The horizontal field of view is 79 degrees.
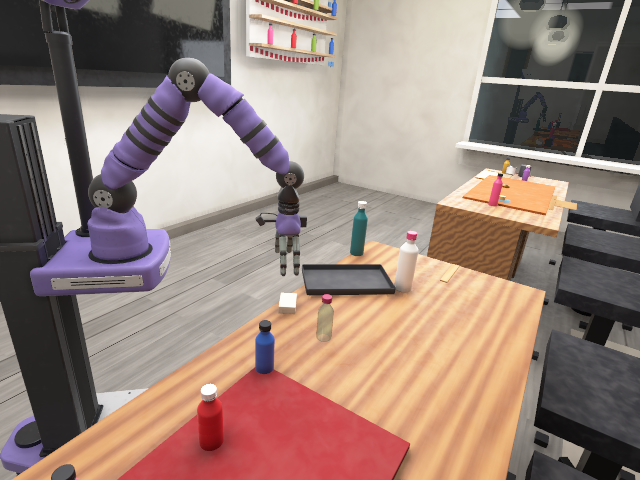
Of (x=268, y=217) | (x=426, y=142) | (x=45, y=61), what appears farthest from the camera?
(x=426, y=142)

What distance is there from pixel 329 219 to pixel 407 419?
340.2 cm

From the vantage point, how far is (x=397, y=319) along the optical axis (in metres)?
1.165

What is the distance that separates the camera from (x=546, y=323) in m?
2.573

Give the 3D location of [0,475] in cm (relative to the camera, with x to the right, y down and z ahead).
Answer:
(-115.7, 85.3, 140.2)

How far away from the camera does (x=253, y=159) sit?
418.8 cm

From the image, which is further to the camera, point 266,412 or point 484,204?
point 484,204

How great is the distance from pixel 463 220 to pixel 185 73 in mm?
1833

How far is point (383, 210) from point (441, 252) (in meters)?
2.214

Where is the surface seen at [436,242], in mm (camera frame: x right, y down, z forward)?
(726, 16, 2415)

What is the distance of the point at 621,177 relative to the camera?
3875 mm

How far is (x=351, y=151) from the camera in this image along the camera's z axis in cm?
544.5

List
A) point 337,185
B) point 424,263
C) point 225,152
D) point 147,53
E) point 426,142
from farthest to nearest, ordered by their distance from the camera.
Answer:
1. point 337,185
2. point 426,142
3. point 225,152
4. point 147,53
5. point 424,263

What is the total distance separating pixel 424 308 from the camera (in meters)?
1.232

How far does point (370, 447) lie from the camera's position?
735 millimetres

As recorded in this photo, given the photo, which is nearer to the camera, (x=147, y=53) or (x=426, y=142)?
(x=147, y=53)

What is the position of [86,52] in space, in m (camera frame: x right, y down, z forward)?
(-1.426, -1.145, 2.364)

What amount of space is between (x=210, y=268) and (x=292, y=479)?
2437 mm

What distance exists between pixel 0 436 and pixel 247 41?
3.251 meters

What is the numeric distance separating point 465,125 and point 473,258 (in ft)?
9.081

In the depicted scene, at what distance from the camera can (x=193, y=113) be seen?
3.384 meters

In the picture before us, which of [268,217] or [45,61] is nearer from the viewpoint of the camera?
[45,61]

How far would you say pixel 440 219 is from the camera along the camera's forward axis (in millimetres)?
2358
